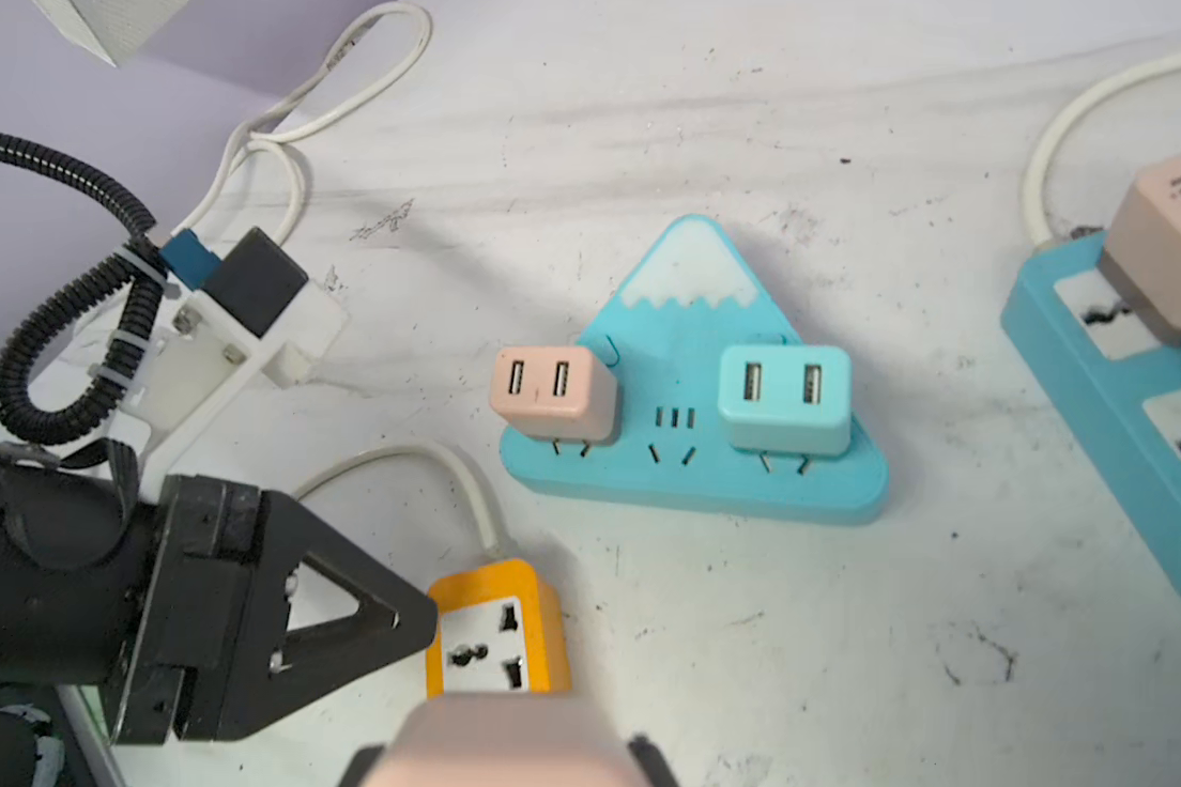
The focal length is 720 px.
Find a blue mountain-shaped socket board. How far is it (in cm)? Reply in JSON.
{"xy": [687, 307], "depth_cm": 30.3}
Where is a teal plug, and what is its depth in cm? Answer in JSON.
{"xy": [786, 387], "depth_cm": 23.2}
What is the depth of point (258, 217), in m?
0.529
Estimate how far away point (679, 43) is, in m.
0.453
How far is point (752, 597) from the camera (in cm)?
27.9
